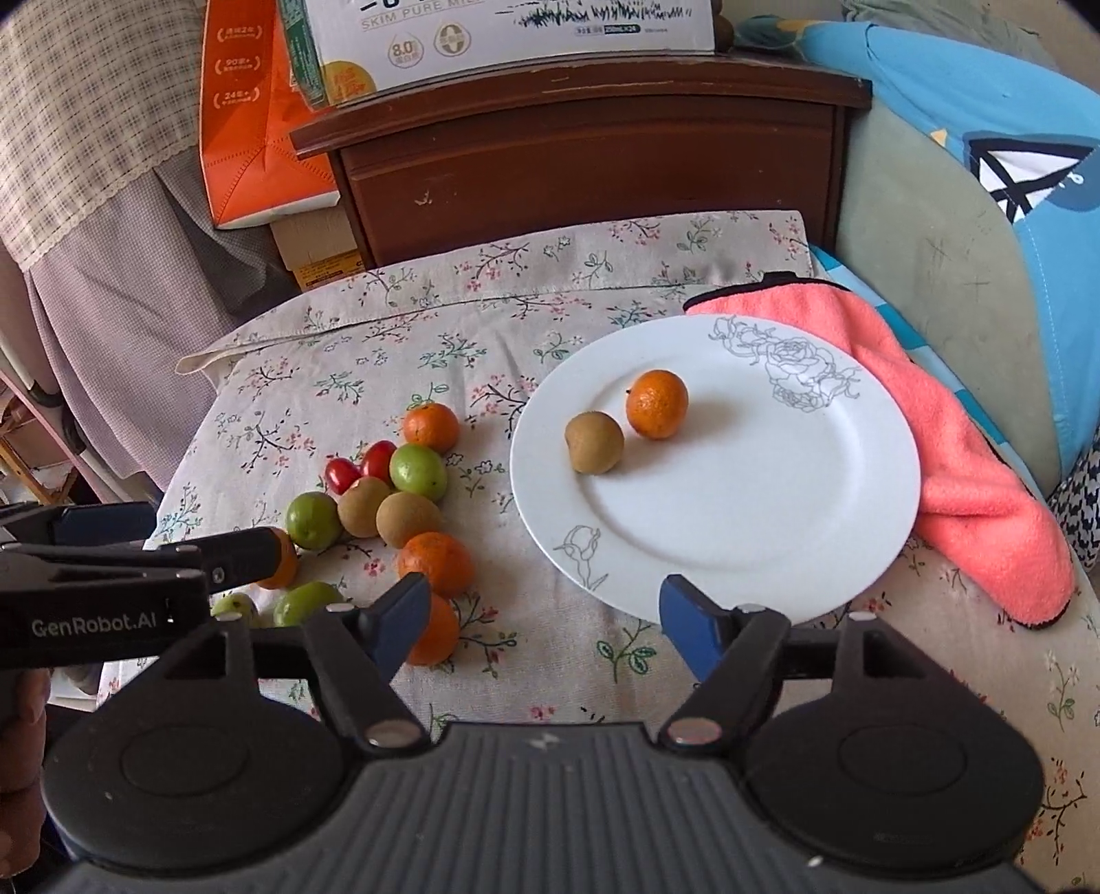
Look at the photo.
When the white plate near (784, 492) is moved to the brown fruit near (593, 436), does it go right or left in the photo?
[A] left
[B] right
A

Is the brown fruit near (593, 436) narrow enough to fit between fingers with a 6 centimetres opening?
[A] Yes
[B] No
A

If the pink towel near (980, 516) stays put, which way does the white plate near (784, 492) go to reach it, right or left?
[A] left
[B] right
B

